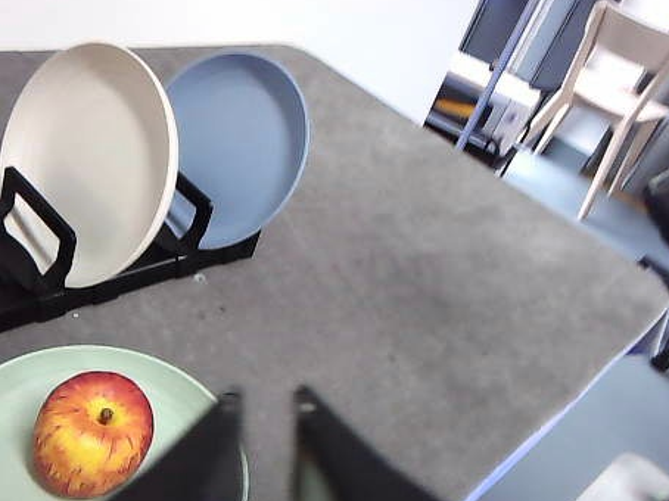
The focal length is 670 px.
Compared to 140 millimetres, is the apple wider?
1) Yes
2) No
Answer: 2
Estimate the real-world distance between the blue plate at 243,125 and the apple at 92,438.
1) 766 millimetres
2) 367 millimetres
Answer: 2
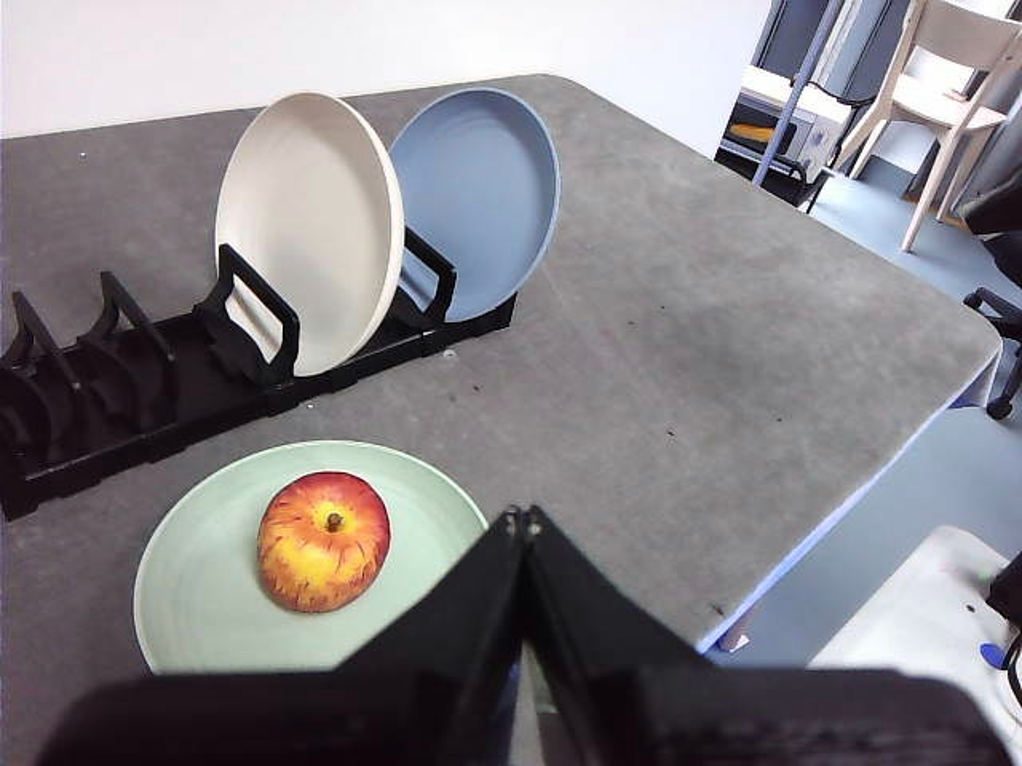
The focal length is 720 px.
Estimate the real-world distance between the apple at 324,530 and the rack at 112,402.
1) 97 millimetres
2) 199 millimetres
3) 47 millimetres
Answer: 2
